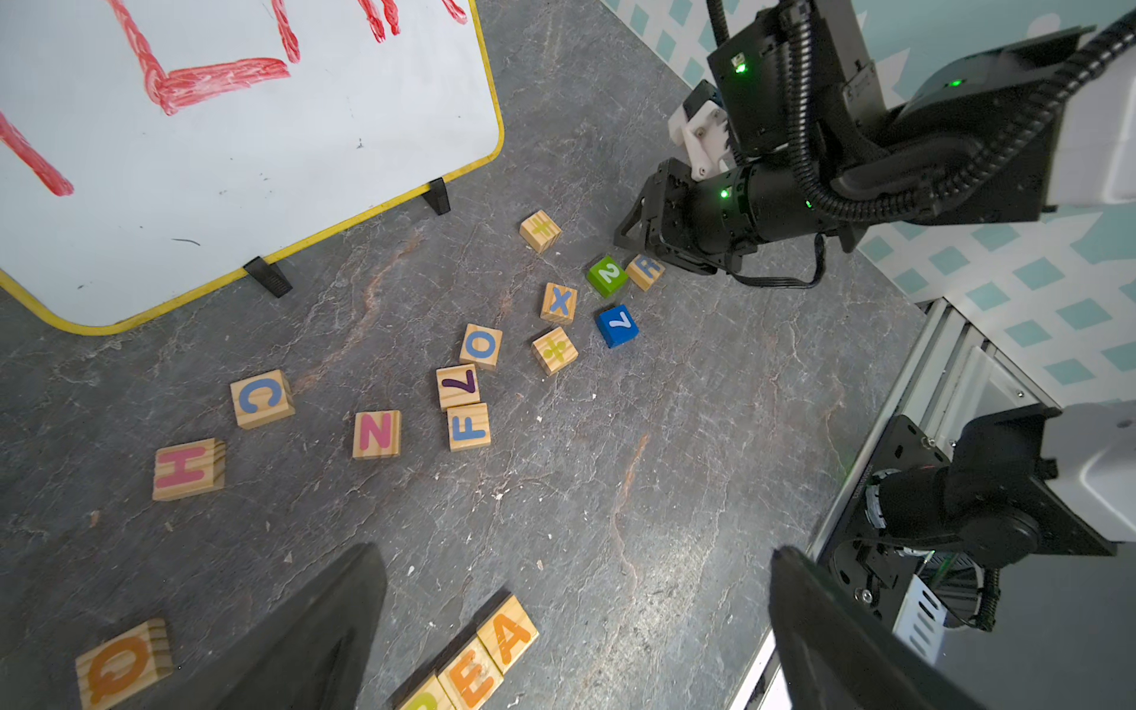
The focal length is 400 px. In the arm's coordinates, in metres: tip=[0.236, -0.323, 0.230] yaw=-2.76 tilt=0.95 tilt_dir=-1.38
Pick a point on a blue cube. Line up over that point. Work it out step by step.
Blue cube: at (617, 326)
Where the gripper would land: (497, 558)
Gap right in the image ≈ 0.095 m
Gap up in the image ≈ 0.180 m
Image right, in the arm's axes = (cos(yaw), sin(yaw)) = (cos(-2.76), sin(-2.76)) = (-0.928, -0.372)
Image up, in the arm's axes = (-sin(yaw), cos(yaw)) = (0.372, -0.928)
Move = gap right · image right + gap up · image up = 0.095 · (-0.928, -0.372) + 0.180 · (0.372, -0.928) = (-0.021, -0.202) m
New position = tip + move = (0.236, -0.323) + (-0.021, -0.202) = (0.215, -0.525) m
Length of the move = √((-0.021)² + (-0.202)²) = 0.203 m
Lined up before moving (within 0.02 m)? 0.203 ≥ 0.02, so no
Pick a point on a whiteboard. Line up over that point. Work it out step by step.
Whiteboard: at (210, 131)
Where the gripper would land: (497, 558)
Gap right in the image ≈ -0.209 m
Gap up in the image ≈ 0.233 m
Image right, in the arm's axes = (cos(yaw), sin(yaw)) = (cos(-2.76), sin(-2.76)) = (-0.928, -0.372)
Image up, in the arm's axes = (-sin(yaw), cos(yaw)) = (0.372, -0.928)
Move = gap right · image right + gap up · image up = -0.209 · (-0.928, -0.372) + 0.233 · (0.372, -0.928) = (0.281, -0.138) m
New position = tip + move = (0.236, -0.323) + (0.281, -0.138) = (0.517, -0.461) m
Length of the move = √(0.281² + (-0.138)²) = 0.313 m
Lined up before moving (within 0.02 m)? 0.313 ≥ 0.02, so no
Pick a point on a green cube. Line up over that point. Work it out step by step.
Green cube: at (605, 274)
Where the gripper would land: (497, 558)
Gap right in the image ≈ 0.084 m
Gap up in the image ≈ 0.231 m
Image right, in the arm's axes = (cos(yaw), sin(yaw)) = (cos(-2.76), sin(-2.76)) = (-0.928, -0.372)
Image up, in the arm's axes = (-sin(yaw), cos(yaw)) = (0.372, -0.928)
Move = gap right · image right + gap up · image up = 0.084 · (-0.928, -0.372) + 0.231 · (0.372, -0.928) = (0.008, -0.246) m
New position = tip + move = (0.236, -0.323) + (0.008, -0.246) = (0.244, -0.569) m
Length of the move = √(0.008² + (-0.246)²) = 0.246 m
Lined up before moving (within 0.02 m)? 0.246 ≥ 0.02, so no
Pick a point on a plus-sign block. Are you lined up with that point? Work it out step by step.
Plus-sign block: at (554, 348)
Where the gripper would land: (497, 558)
Gap right in the image ≈ 0.035 m
Gap up in the image ≈ 0.153 m
Image right, in the arm's axes = (cos(yaw), sin(yaw)) = (cos(-2.76), sin(-2.76)) = (-0.928, -0.372)
Image up, in the arm's axes = (-sin(yaw), cos(yaw)) = (0.372, -0.928)
Move = gap right · image right + gap up · image up = 0.035 · (-0.928, -0.372) + 0.153 · (0.372, -0.928) = (0.024, -0.155) m
New position = tip + move = (0.236, -0.323) + (0.024, -0.155) = (0.260, -0.478) m
Length of the move = √(0.024² + (-0.155)²) = 0.157 m
Lined up (within 0.02 m)? 0.157 ≥ 0.02, so no
